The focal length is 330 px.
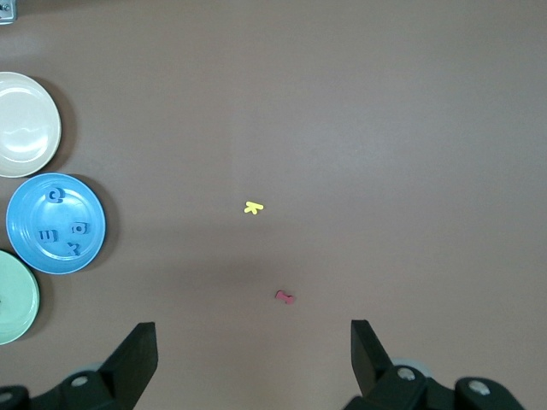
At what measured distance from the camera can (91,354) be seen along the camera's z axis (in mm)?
684

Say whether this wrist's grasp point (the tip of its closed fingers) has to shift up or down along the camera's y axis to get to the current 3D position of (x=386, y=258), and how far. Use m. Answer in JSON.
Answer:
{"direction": "down", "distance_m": 0.040}

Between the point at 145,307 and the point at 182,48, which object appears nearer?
the point at 182,48

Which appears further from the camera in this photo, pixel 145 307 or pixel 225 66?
pixel 145 307

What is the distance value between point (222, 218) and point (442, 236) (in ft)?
1.375

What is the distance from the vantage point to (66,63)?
634 mm

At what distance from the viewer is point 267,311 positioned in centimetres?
65.3

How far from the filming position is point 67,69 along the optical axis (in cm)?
63.5

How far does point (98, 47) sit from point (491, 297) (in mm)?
891

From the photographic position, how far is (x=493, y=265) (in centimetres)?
62.0

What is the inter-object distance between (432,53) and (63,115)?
71.0 centimetres

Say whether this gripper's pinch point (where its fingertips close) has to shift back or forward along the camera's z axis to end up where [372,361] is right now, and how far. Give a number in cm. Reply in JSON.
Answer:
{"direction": "back", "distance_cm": 4.9}

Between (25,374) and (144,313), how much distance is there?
30.0 cm

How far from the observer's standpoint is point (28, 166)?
2.092 ft

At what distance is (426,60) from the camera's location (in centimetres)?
59.6

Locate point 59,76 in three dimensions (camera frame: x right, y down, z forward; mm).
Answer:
(-420, -253, 637)

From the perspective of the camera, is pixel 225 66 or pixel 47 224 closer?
pixel 225 66

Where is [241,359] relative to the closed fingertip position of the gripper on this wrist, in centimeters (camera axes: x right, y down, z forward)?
(-5.8, 24.9, 50.1)

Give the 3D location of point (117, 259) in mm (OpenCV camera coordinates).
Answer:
(-318, 106, 662)

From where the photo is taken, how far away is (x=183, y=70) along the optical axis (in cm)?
62.3

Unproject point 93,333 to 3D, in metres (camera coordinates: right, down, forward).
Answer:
(-0.377, 0.264, 0.679)

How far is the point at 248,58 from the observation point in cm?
61.4

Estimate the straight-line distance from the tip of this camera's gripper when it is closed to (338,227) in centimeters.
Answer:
48.6

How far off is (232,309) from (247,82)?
1.446ft

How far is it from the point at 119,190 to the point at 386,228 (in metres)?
0.525
